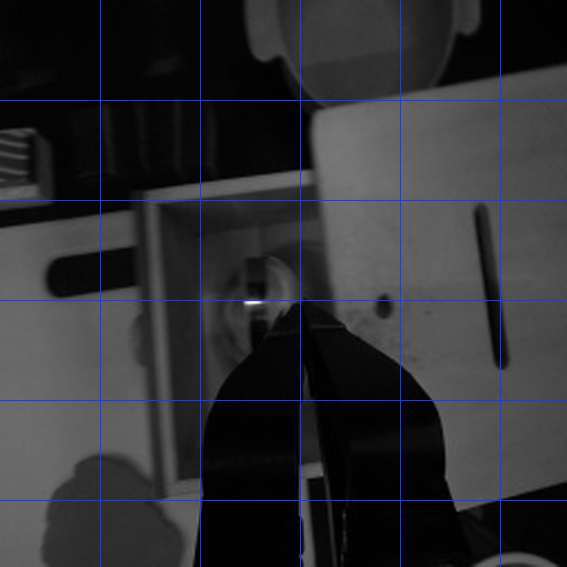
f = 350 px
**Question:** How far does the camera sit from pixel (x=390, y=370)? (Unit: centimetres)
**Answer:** 8.7 cm

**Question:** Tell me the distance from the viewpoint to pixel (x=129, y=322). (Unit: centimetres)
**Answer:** 25.9 cm

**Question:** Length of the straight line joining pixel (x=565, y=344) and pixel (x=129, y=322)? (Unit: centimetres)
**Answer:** 27.6 cm

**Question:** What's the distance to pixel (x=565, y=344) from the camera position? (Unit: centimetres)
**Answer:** 18.2 cm

